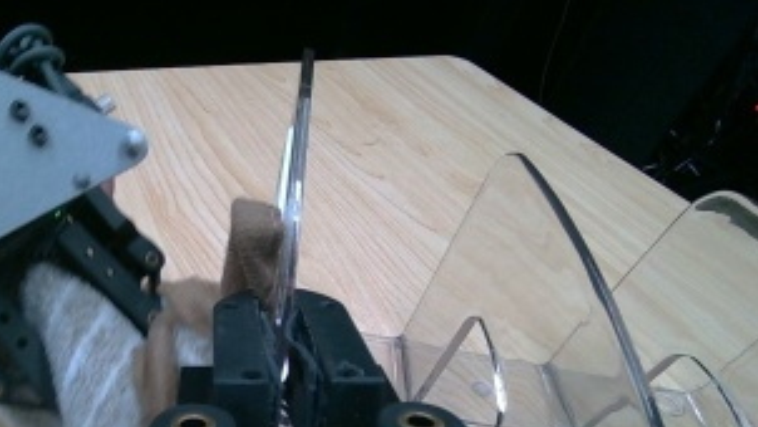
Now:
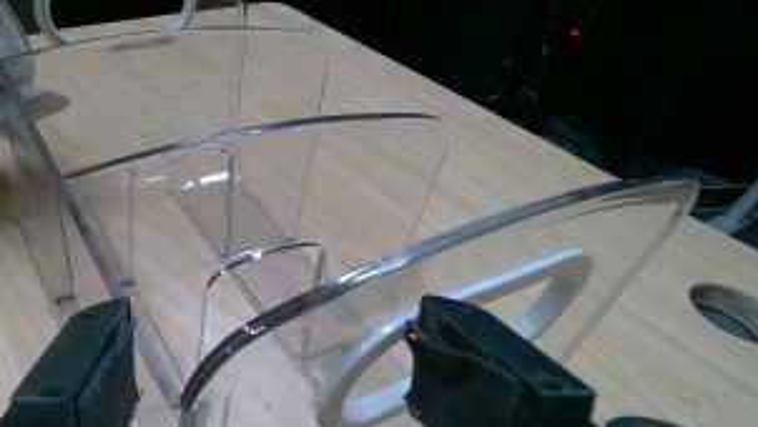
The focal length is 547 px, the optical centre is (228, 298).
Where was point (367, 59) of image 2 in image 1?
[561, 133]
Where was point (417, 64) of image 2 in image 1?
[567, 121]
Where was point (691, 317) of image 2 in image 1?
out of view
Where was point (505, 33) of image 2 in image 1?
[678, 101]
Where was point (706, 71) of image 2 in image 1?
out of view
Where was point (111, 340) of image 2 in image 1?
on the gripper
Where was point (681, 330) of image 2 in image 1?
out of view
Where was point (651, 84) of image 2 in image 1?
out of view
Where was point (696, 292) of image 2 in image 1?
out of view
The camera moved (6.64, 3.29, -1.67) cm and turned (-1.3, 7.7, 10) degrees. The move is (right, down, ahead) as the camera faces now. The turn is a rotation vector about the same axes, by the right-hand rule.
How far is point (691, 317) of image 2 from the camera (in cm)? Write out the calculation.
In image 1: out of view, so can't triangulate
Depth by eye ≈ 31.2 cm
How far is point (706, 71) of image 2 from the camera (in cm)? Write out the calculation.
In image 1: out of view, so can't triangulate
Depth by eye ≈ 143.6 cm
